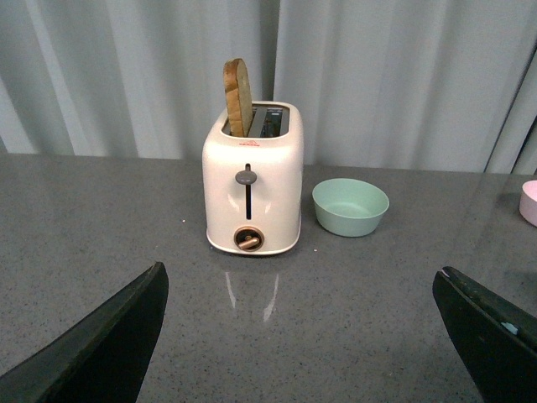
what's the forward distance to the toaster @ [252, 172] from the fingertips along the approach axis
26.9 cm
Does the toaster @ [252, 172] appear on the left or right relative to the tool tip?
Left
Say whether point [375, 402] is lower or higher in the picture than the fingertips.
Lower
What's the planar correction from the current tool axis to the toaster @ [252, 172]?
2.5 cm to the left, 8.7 cm down
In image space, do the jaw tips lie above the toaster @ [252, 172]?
No
